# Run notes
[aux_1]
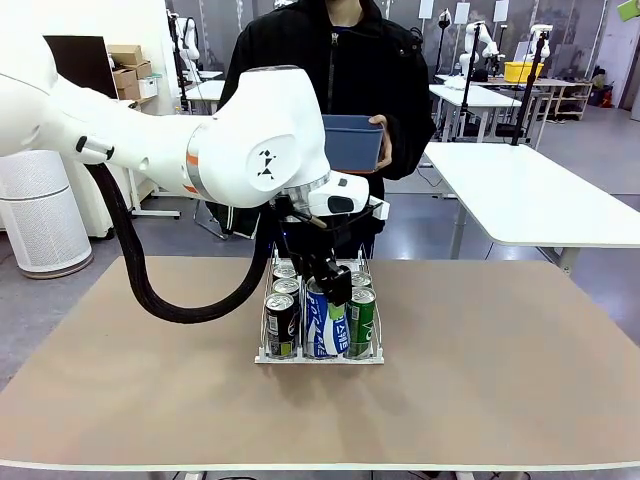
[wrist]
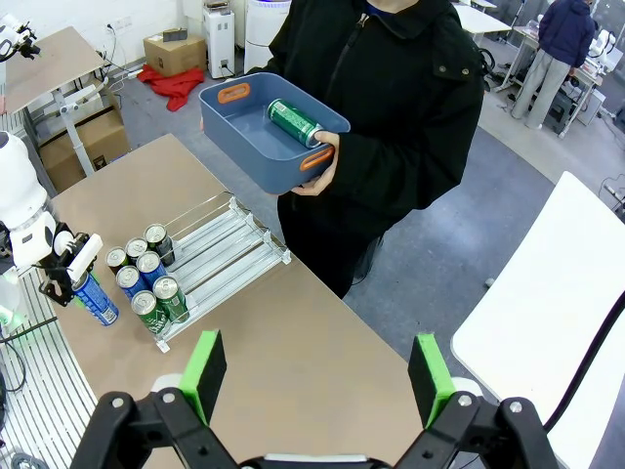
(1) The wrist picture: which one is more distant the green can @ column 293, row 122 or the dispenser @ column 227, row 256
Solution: It's the dispenser.
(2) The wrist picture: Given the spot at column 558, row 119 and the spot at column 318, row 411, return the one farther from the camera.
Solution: The spot at column 558, row 119, I'd say.
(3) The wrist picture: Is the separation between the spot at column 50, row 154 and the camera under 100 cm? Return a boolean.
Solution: false
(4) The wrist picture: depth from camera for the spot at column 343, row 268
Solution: I'd estimate 110.3 cm.
